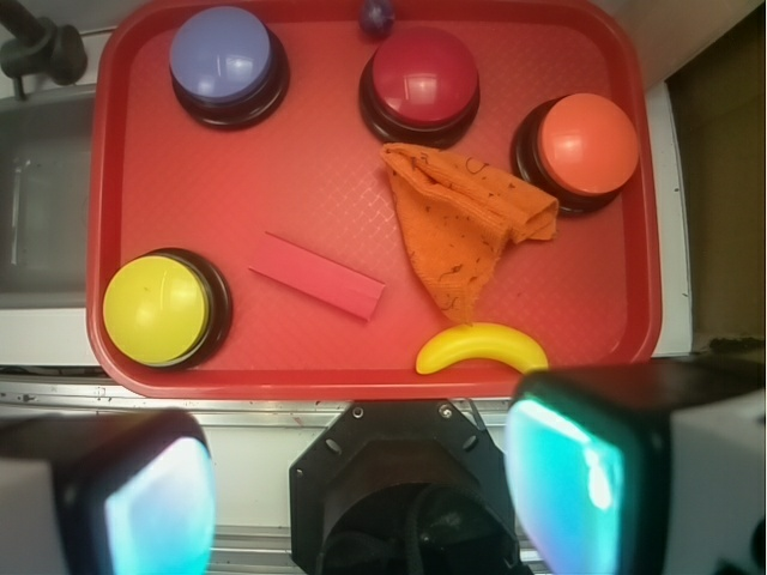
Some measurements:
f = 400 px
Does nudging the red button located at x=423, y=72 on its left side, as the camera sees it, move it closer or farther, relative to the yellow button located at x=156, y=308?
Farther

Taking x as the pixel column, increasing rightward, which object would argmin over x return: the yellow button located at x=156, y=308 or the toy banana?
The yellow button

In a frame centered on the red block located at x=316, y=277 with image x pointing right, is the x coordinate of the toy banana negative or positive?
Positive

